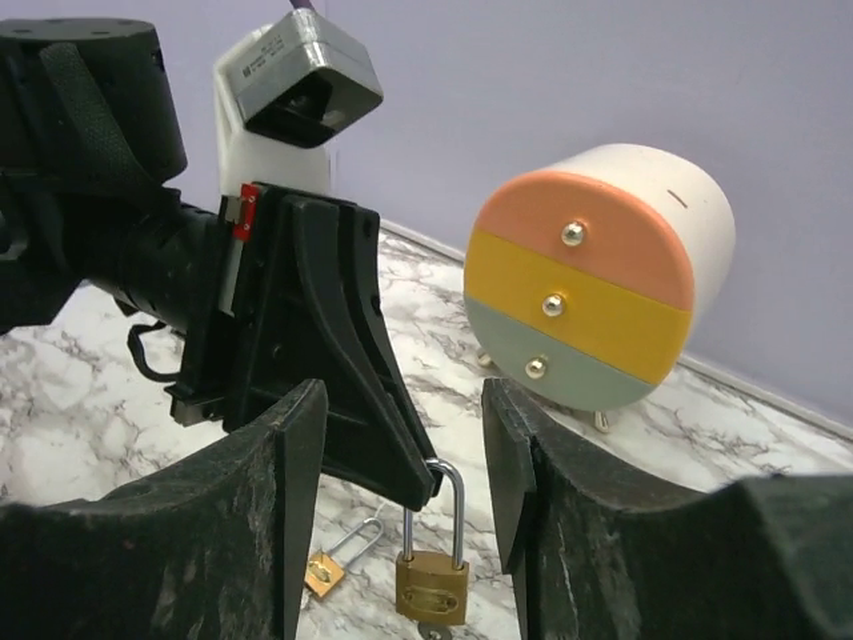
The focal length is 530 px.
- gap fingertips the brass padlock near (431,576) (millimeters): 101
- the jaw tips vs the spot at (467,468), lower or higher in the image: higher
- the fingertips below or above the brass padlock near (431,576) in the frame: above
